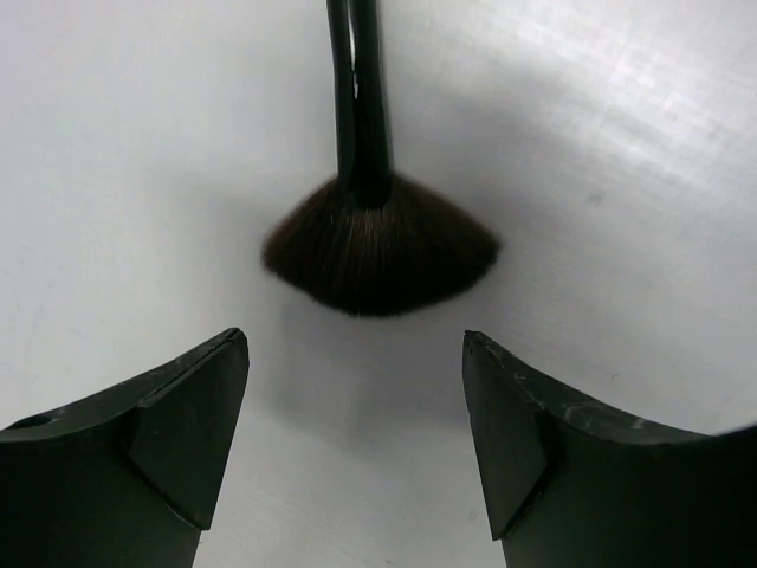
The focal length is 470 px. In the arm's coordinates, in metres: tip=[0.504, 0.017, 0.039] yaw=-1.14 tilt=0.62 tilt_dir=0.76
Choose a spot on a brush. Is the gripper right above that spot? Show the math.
Brush: pixel (376, 247)
Spot straight below the gripper: (368, 317)
Offset right in the picture: about 0.004 m
Offset up in the picture: about 0.027 m
Picture right, in the arm's axes = (cos(yaw), sin(yaw)) = (cos(-1.14), sin(-1.14)) = (0.418, -0.909)
Picture up, in the arm's axes = (-sin(yaw), cos(yaw)) = (0.909, 0.418)
Move = offset right * picture right + offset up * picture up = 0.004 * (0.418, -0.909) + 0.027 * (0.909, 0.418) = (0.026, 0.008) m
Goal = tip + move = (0.504, 0.017) + (0.026, 0.008) = (0.530, 0.025) m
Distance to move = sqrt(0.026^2 + 0.008^2) = 0.027 m
Lined up (within 0.02 m)? 0.027 >= 0.02, so no
